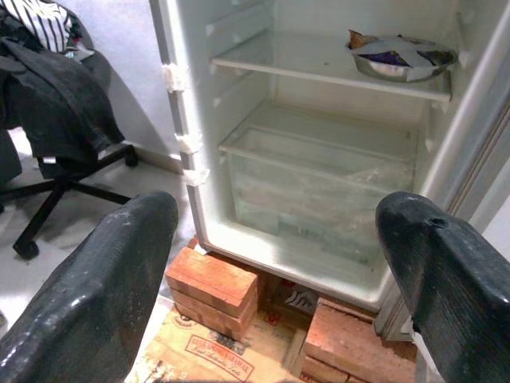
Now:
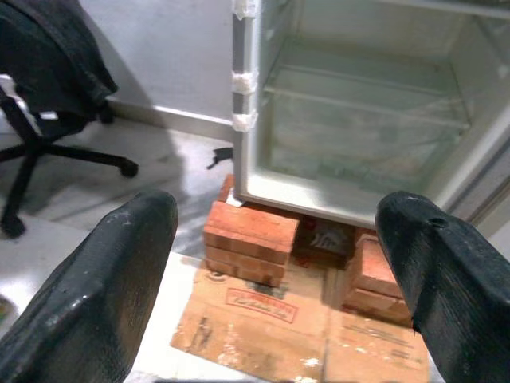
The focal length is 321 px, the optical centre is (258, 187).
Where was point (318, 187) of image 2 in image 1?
[279, 244]
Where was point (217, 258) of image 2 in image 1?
[182, 302]
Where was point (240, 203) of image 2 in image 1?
[205, 252]
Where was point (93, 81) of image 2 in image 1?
[96, 133]
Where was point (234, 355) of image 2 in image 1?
out of view
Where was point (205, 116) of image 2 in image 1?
hidden
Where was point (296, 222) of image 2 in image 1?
[255, 276]
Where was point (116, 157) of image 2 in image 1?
[124, 197]
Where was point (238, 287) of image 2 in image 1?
[201, 335]
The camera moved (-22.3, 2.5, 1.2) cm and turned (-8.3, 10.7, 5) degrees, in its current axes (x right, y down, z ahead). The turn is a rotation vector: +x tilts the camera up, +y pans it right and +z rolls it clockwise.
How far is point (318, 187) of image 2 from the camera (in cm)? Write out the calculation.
In image 1: (279, 244)
Lens distortion: small
Corrected for the turn = (279, 244) rotated by (8.3, -10.7, -5) degrees = (222, 198)
Shift in x = 222 - 318 = -96 px
Pixels from centre = 222 - 258 = -36 px
Depth = (focal length * move right - pixels from centre * move ahead) / shift = (321 * (-22.3) - (-36) * 1.2) / (-96) = (-7158.3 - (-43.2)) / (-96) = -7115.1 / (-96) = 74.1 cm
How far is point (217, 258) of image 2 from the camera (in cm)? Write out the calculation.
In image 1: (182, 302)
Lens distortion: small
Corrected for the turn = (182, 302) rotated by (8.3, -10.7, -5) degrees = (129, 266)
Shift in x = 129 - 217 = -88 px
Pixels from centre = 129 - 258 = -129 px
Depth = (focal length * move right - pixels from centre * move ahead) / shift = (321 * (-22.3) - (-129) * 1.2) / (-88) = (-7158.3 - (-154.8)) / (-88) = -7003.5 / (-88) = 79.6 cm
